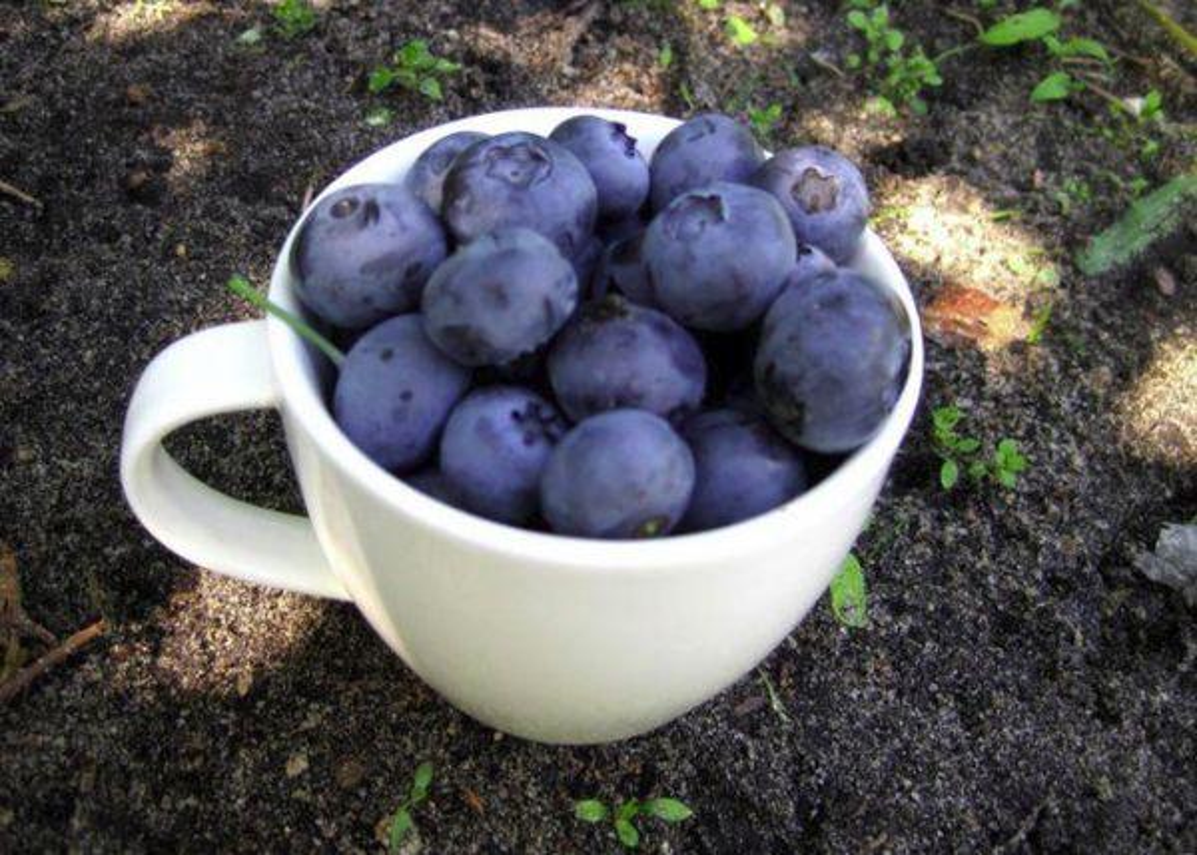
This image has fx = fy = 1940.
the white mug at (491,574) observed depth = 21.4 centimetres
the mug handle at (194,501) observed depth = 25.5 centimetres
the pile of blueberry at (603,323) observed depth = 21.9 centimetres
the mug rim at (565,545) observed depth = 20.9 centimetres
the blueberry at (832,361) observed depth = 21.6 centimetres
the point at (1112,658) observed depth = 30.5 centimetres
